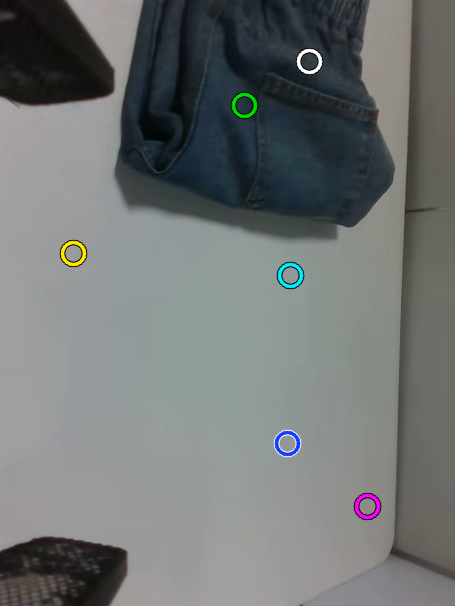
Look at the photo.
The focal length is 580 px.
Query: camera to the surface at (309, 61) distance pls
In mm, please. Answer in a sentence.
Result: In camera coordinates, the surface at (309, 61) has a depth of 484 mm.
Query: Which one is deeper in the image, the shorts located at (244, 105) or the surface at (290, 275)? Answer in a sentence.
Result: When the surface at (290, 275) and the shorts located at (244, 105) are compared by camera distance, the farther is the surface at (290, 275).
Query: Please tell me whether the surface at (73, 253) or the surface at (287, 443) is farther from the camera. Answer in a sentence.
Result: Seen from the camera, of the surface at (73, 253) and the surface at (287, 443) the further one is the surface at (287, 443).
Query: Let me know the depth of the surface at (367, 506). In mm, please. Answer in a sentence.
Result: The range from the camera to the surface at (367, 506) is 659 mm.
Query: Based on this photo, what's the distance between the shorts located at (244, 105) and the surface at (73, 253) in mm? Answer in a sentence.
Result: The estimated distance from the surface at (73, 253) to the shorts located at (244, 105) is 180 mm.
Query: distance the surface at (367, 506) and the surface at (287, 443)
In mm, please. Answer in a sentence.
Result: The surface at (367, 506) and the surface at (287, 443) sit about 169 mm from each other.
